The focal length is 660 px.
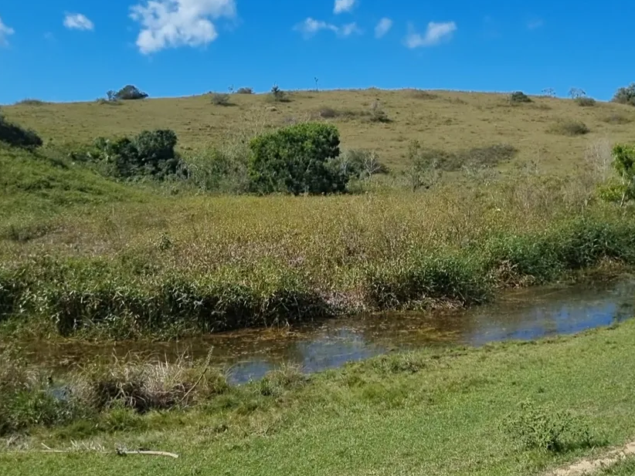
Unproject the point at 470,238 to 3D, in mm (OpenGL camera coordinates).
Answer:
(4733, -24, -20604)

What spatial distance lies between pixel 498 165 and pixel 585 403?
4108cm

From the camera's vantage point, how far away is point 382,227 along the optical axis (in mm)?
19369

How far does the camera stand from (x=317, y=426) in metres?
8.39

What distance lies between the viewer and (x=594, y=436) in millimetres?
6309

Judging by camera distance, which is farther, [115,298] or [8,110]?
[8,110]

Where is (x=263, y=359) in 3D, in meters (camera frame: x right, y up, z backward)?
(-1.08, -2.40, -13.13)

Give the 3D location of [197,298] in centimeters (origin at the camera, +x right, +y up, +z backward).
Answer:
(-270, -137, -1492)

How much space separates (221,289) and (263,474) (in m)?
8.71

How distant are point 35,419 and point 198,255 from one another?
8.35 m

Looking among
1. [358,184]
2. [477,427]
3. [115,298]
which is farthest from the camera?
[358,184]

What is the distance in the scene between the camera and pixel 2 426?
8.93 m

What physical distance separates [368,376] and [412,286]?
615cm

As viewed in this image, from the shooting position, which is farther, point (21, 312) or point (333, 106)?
point (333, 106)

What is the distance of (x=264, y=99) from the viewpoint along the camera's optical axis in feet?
235

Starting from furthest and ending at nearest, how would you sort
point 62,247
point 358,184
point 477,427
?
1. point 358,184
2. point 62,247
3. point 477,427

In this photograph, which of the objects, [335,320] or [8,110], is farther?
[8,110]

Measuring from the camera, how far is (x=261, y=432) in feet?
27.7

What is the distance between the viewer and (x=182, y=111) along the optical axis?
6542 cm

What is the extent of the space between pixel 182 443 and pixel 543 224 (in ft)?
58.6

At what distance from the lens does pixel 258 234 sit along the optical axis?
63.5ft

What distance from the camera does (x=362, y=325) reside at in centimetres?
1536

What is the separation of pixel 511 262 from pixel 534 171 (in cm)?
1792
